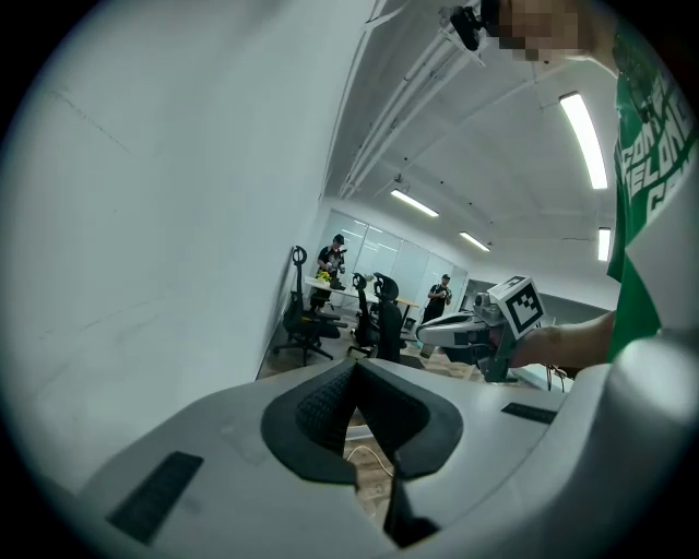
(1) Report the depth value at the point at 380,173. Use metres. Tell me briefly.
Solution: The point at 380,173 has a depth from the camera of 3.42 m.
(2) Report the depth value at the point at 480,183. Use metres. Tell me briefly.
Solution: The point at 480,183 has a depth from the camera of 2.63 m.
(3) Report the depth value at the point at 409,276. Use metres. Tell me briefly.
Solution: The point at 409,276 has a depth from the camera of 4.52 m.
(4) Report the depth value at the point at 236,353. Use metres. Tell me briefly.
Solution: The point at 236,353 has a depth from the camera of 0.56 m.
